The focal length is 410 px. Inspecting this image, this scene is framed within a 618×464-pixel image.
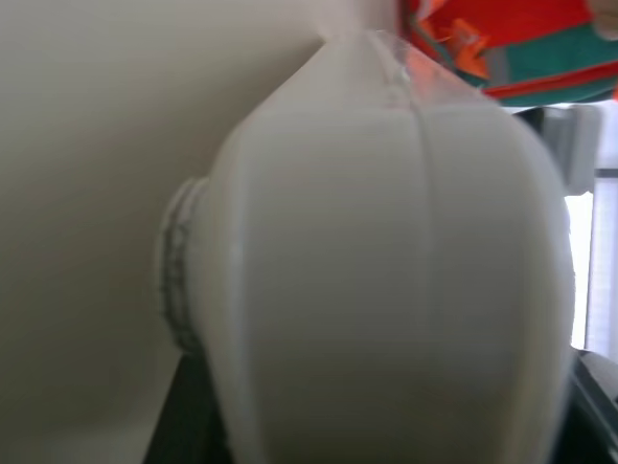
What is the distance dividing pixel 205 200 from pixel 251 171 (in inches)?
0.42

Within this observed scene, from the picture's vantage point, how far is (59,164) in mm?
65

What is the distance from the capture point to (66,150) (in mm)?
67

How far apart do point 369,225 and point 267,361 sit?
27 mm

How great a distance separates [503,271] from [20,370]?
76mm

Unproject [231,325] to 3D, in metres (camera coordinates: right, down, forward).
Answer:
(-0.012, 0.015, 0.066)

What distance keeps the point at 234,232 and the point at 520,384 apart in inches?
2.08

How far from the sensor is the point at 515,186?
0.08m

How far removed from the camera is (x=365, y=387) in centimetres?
6.3

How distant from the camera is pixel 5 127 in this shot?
66mm

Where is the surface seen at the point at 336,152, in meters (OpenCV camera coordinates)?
(0.005, -0.015, 0.076)

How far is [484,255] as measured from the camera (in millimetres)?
69

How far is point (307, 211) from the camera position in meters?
0.07

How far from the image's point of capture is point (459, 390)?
66 mm

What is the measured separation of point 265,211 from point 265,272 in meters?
0.01

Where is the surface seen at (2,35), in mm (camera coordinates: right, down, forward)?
(-43, -28, 58)

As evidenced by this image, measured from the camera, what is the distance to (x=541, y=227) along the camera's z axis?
7.1 cm

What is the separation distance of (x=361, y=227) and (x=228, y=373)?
0.104ft
